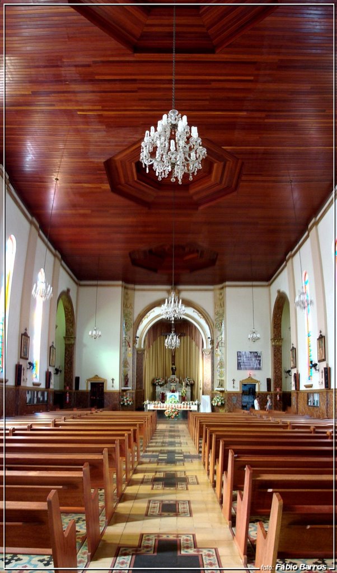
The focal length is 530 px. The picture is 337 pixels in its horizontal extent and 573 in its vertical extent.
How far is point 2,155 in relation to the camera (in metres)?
12.2

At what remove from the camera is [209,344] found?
84.6 ft

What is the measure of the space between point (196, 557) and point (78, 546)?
3.36 feet

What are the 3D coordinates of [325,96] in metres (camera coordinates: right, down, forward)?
(2.90, -3.51, 9.76)

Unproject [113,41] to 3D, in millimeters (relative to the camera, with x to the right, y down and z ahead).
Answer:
(-856, -3843, 8289)

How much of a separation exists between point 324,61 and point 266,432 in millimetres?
6085

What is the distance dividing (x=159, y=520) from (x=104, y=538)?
786 millimetres

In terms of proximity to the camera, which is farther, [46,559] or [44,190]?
[44,190]

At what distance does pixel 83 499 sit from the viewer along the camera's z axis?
404cm

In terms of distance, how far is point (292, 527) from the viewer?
3338mm

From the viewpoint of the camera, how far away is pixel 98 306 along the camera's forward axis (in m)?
24.1

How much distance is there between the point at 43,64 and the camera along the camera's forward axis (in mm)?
8891

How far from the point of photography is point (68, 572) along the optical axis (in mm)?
3229

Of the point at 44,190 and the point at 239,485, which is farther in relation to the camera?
the point at 44,190

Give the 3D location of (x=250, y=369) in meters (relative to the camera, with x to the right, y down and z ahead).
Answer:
(3.59, 3.64, 23.12)

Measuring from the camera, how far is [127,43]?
8414 mm

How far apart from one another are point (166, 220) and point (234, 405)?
10081mm

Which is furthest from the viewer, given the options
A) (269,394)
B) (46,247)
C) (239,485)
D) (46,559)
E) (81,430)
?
(269,394)

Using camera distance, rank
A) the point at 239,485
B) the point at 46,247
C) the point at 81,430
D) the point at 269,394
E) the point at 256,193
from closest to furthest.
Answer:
1. the point at 239,485
2. the point at 81,430
3. the point at 256,193
4. the point at 46,247
5. the point at 269,394

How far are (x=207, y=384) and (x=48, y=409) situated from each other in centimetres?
947

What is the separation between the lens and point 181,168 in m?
7.98

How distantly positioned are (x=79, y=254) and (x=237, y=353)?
8289mm

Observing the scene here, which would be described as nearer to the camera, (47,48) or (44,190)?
(47,48)
